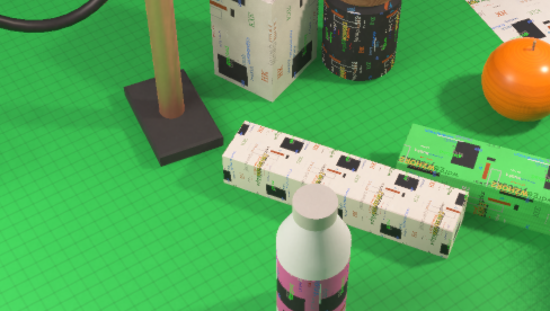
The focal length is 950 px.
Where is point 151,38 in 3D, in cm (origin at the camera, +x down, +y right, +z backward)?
(-9.5, -10.1, -77.7)

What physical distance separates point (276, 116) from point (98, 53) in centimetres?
19.2

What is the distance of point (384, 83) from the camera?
89.0cm

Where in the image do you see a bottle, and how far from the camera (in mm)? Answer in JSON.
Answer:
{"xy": [312, 265], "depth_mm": 637}

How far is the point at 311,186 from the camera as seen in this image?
633mm

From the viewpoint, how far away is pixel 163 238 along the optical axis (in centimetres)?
77.2

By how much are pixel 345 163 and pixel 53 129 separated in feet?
0.881

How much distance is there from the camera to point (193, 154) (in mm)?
828

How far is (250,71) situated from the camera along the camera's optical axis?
0.863 m

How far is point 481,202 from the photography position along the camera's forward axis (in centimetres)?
77.2

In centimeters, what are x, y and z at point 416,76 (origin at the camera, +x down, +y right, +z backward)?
(-7.5, 13.4, -89.7)

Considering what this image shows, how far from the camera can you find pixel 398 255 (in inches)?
29.88

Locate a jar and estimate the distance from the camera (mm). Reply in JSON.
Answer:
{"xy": [361, 16], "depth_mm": 827}

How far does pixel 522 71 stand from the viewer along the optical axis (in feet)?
2.650
